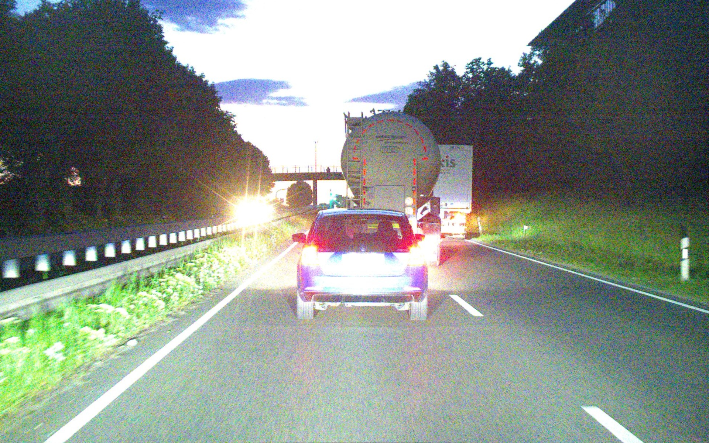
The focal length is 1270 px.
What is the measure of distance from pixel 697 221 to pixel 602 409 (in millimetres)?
26365

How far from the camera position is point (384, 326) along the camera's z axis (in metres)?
15.6

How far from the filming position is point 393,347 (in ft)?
44.1

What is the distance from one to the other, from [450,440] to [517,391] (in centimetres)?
232

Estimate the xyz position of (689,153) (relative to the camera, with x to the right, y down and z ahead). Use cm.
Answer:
(1650, -309, 6190)

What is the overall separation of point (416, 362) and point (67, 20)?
2740 inches

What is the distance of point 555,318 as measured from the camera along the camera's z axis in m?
17.1

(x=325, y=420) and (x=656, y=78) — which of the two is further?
(x=656, y=78)

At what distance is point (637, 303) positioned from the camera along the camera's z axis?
2001 centimetres

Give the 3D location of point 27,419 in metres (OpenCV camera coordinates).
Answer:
(-2.23, 1.38, 8.68)

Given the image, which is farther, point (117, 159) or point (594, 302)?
point (117, 159)

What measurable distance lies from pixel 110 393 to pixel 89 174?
230 ft

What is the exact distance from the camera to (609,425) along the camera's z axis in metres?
8.75

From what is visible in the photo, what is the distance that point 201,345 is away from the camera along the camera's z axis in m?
13.3

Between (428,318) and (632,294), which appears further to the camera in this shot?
(632,294)

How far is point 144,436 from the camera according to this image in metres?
8.24

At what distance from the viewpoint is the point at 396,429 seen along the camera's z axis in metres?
8.55

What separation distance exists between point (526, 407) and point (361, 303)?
5.54 m

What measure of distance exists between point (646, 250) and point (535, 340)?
20.8 meters

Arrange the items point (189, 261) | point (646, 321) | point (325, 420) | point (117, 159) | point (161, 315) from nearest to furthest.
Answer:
point (325, 420), point (161, 315), point (646, 321), point (189, 261), point (117, 159)

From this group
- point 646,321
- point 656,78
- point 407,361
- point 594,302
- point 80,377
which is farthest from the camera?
point 656,78

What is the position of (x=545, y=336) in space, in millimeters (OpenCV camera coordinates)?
(2278, 1403, 14911)

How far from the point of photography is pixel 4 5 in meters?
47.6
